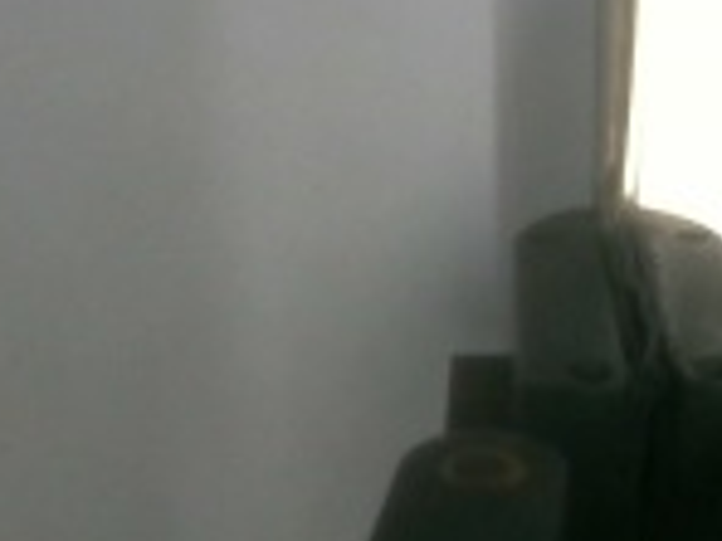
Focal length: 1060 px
Q: Not the pixel distance, the real one: how far is the spot at pixel column 65, row 289 from the spot at pixel column 246, row 402?
A: 22 millimetres
Q: Not the pixel distance, the real one: how far is the spot at pixel column 670, row 173 from the spot at pixel column 56, row 363?
(A) 141 millimetres (B) 66 millimetres (C) 31 millimetres (D) 303 millimetres
A: (B)
Q: Not the pixel distance, the real one: how far is the spot at pixel column 407, row 436 from the spot at pixel column 270, row 192?
(A) 67 millimetres (B) 31 millimetres
A: (B)
